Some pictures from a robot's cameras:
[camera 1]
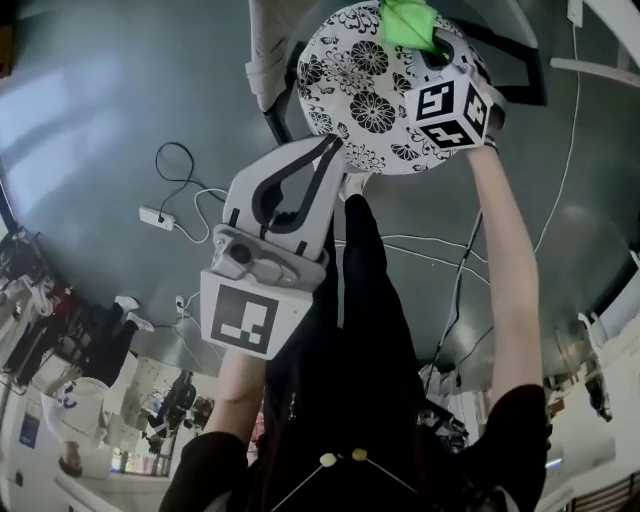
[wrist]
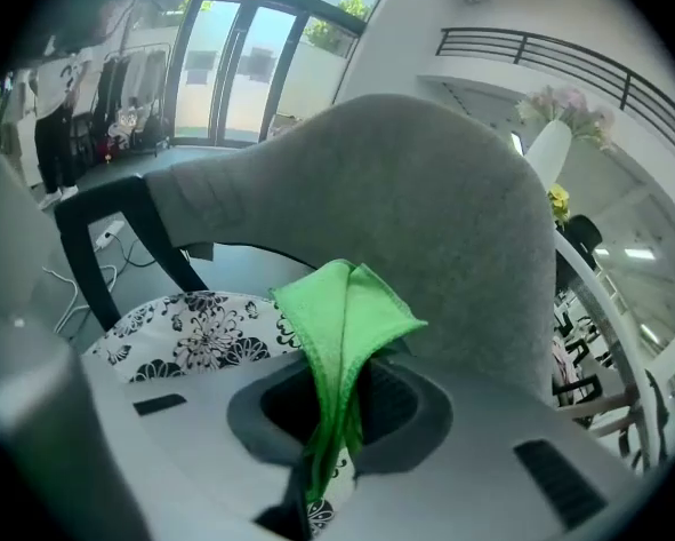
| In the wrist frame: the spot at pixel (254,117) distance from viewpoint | 6.0 ft |
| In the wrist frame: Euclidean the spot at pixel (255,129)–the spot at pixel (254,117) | 0.6 ft |
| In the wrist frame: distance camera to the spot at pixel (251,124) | 6.2 ft |
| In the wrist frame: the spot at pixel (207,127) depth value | 5.4 ft |
